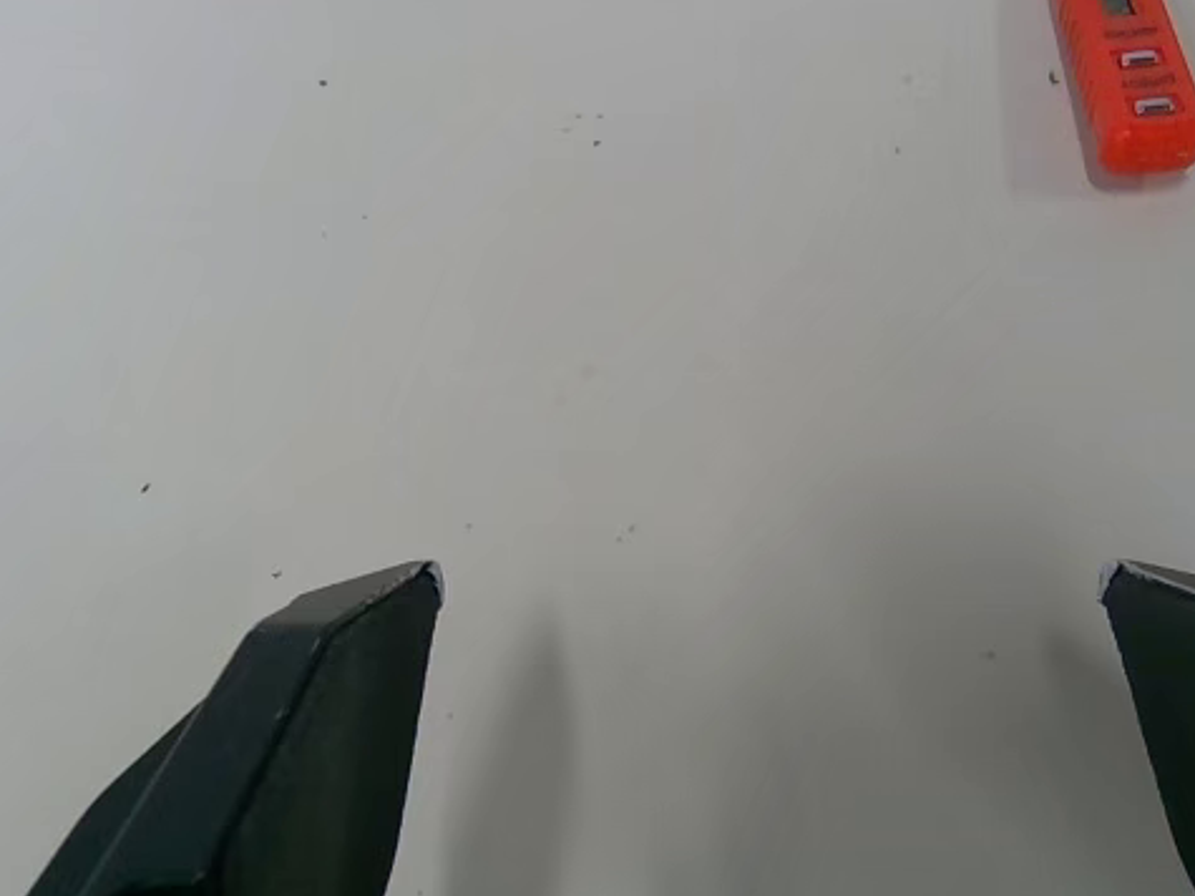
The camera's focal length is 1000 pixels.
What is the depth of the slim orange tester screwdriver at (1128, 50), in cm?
17.0
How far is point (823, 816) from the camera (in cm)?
12.1
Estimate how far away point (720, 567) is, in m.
0.14
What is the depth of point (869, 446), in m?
0.14
